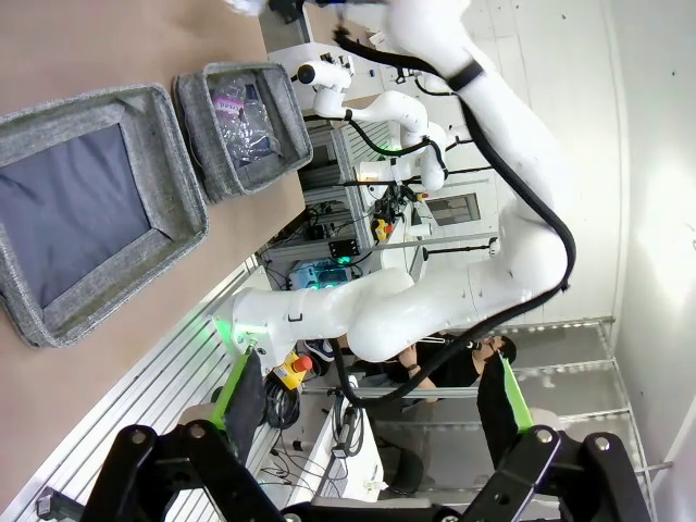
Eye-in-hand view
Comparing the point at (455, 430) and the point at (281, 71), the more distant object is the point at (455, 430).
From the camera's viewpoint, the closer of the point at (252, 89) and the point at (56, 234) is the point at (56, 234).
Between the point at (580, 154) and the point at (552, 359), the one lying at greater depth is the point at (552, 359).
